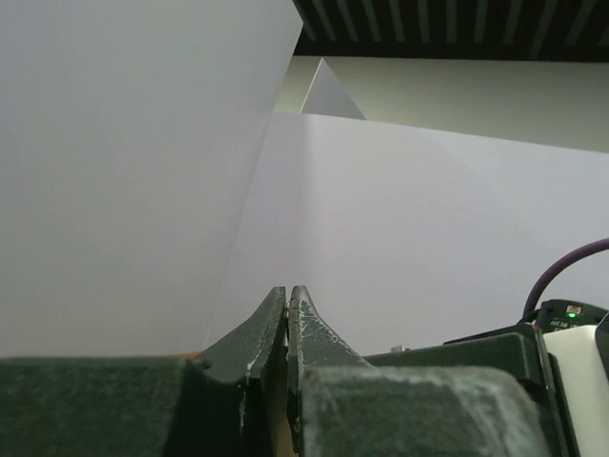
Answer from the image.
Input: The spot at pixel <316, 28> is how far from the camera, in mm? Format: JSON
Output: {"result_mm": 2503}
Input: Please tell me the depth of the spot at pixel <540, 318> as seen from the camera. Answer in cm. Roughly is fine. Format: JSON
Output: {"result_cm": 24}
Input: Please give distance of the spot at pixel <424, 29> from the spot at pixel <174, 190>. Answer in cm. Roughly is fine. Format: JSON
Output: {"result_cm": 208}
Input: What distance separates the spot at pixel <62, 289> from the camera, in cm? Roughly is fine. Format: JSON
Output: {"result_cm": 59}
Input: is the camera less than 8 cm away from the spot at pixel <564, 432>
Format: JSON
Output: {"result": false}
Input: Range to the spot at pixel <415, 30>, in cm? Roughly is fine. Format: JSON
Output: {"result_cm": 227}
